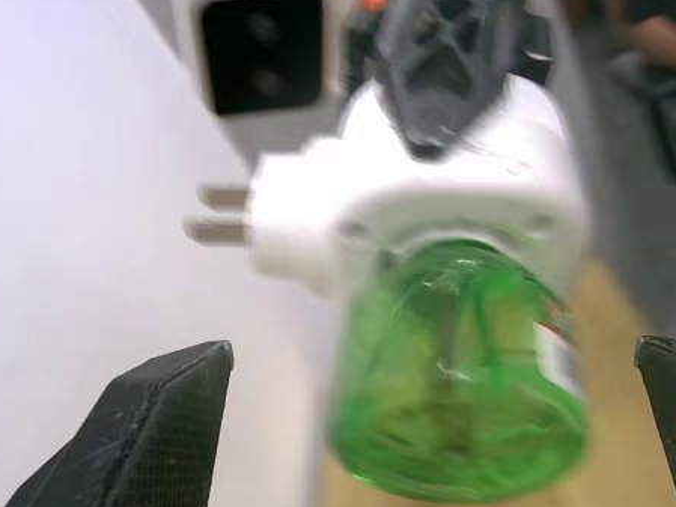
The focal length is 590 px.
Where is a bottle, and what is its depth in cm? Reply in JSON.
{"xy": [455, 375], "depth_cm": 9.4}
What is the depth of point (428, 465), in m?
0.10
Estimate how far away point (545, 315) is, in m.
0.10
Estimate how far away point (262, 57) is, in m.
0.19
